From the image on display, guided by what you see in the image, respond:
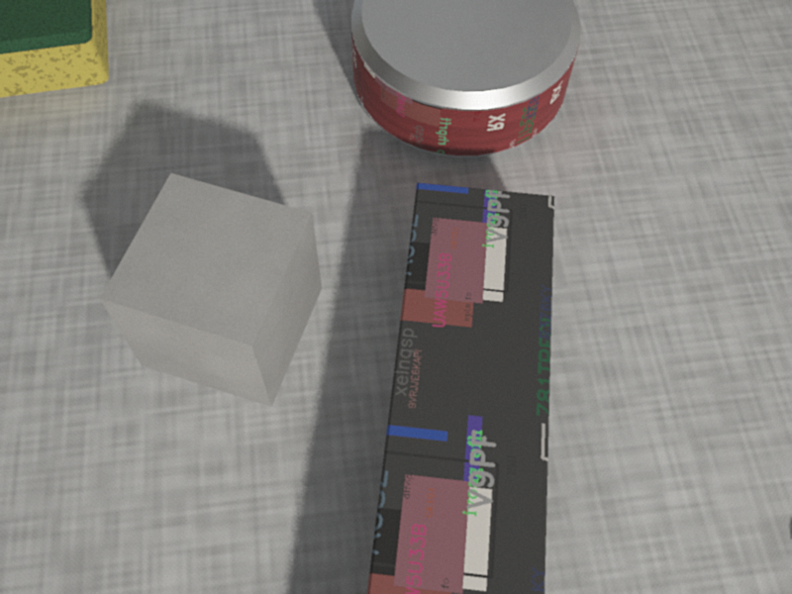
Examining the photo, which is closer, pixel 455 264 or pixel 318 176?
pixel 455 264

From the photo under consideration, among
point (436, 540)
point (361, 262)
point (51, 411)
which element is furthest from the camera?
point (361, 262)

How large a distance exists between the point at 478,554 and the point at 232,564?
0.254 feet

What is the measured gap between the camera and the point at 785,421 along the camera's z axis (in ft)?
0.891

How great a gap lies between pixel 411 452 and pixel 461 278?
5.7 cm

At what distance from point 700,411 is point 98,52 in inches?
10.01

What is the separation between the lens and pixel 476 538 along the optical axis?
0.716ft

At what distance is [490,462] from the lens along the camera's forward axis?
22.8 centimetres

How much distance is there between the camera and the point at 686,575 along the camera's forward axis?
248 mm

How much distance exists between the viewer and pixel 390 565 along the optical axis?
215 mm

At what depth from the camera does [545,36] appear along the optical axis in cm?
30.3

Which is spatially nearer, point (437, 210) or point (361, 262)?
point (437, 210)

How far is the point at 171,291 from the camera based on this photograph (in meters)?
0.239

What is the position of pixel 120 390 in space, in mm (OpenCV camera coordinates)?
(-90, 30, 274)

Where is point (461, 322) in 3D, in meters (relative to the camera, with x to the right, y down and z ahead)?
(0.019, 0.007, 0.248)

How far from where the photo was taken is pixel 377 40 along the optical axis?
0.989 feet

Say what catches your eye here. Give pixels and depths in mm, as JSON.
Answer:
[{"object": "cube", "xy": [217, 288], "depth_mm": 239}]
